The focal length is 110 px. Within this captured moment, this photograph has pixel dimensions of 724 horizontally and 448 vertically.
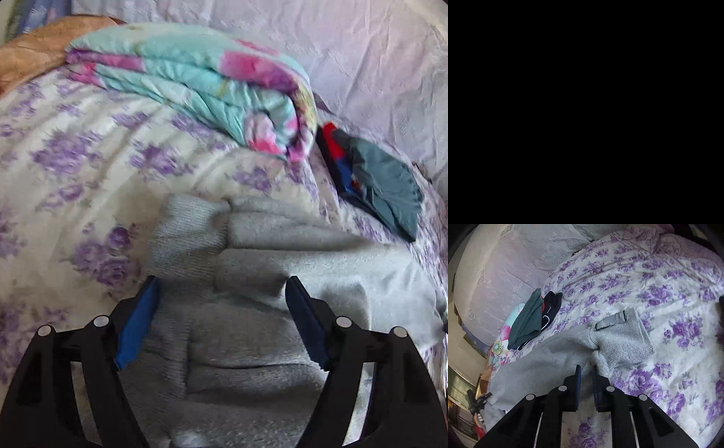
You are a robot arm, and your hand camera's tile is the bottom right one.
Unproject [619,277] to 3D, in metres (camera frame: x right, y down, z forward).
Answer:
(0.092, -0.185, 0.253)

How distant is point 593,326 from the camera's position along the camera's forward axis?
0.152 m

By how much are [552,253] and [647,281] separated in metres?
0.487

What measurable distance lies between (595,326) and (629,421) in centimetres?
12.7

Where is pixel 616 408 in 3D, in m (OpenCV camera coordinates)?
(0.019, 0.042, 0.055)

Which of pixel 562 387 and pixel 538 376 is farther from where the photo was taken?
pixel 538 376

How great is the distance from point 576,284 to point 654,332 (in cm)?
36.0

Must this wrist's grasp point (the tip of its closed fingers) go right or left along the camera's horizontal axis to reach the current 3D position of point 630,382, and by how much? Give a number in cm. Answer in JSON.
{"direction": "right", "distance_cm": 4.7}

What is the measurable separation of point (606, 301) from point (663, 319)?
0.136 metres

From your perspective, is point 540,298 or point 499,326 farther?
point 499,326

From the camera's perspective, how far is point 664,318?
116 mm

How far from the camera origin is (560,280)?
0.433 metres

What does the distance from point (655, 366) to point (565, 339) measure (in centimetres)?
13.2

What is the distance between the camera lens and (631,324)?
12.3cm

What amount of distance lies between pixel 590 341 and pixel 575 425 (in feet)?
0.381

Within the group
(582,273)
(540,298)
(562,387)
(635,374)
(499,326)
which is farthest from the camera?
(499,326)

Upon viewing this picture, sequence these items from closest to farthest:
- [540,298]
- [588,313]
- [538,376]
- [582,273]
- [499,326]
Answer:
1. [538,376]
2. [588,313]
3. [540,298]
4. [582,273]
5. [499,326]

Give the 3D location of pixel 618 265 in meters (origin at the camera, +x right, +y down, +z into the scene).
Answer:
(0.109, -0.259, 0.282)

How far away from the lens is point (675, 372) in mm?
76

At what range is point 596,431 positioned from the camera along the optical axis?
0.288 ft

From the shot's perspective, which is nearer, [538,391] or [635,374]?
[635,374]

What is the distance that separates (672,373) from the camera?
0.254 ft

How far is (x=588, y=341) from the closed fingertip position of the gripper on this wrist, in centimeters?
3.8

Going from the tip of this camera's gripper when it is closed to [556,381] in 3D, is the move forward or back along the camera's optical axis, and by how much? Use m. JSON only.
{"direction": "forward", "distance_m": 0.032}

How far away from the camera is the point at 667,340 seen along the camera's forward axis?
9.9 centimetres

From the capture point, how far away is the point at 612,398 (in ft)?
0.218

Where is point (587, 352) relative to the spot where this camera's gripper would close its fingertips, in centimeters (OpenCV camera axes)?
(0.0, -2.0, 2.4)
